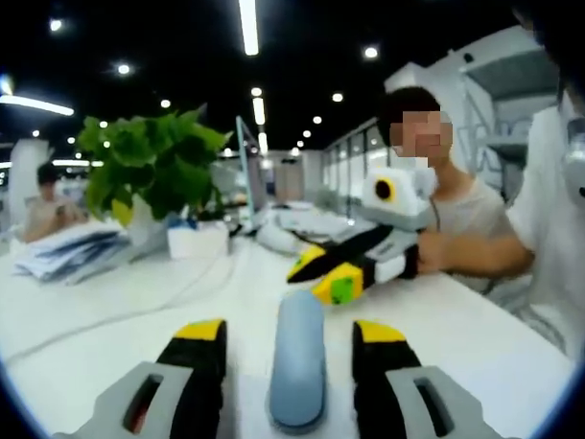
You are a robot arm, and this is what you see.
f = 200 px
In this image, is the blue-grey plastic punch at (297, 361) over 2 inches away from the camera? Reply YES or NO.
YES
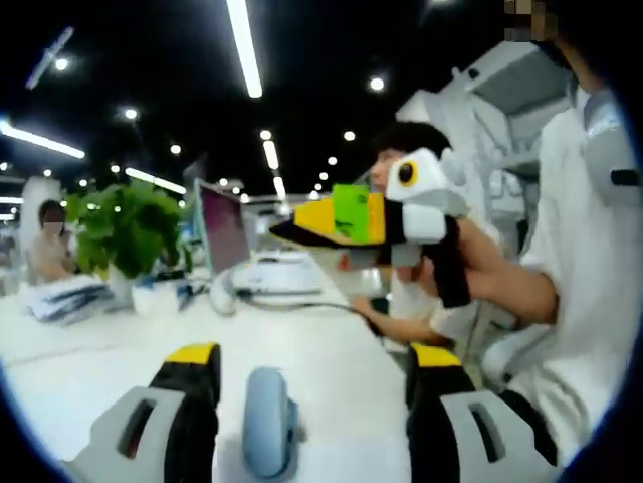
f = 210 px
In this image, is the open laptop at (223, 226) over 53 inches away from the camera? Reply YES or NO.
NO
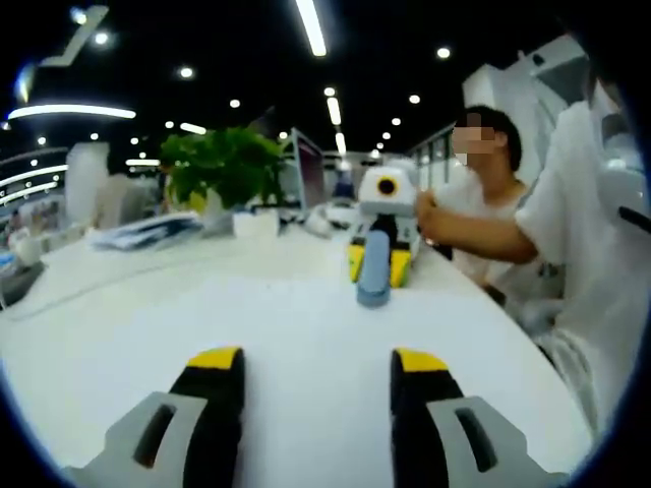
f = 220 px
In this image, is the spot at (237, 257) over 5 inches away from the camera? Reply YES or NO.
YES
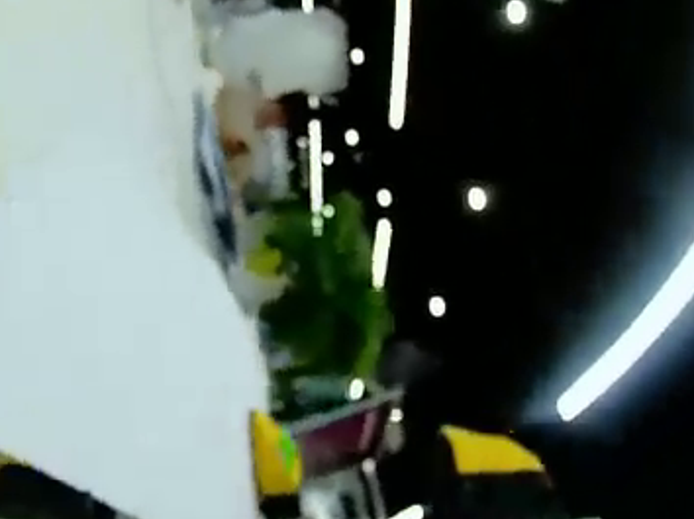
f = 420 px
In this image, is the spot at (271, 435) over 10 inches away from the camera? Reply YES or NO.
NO
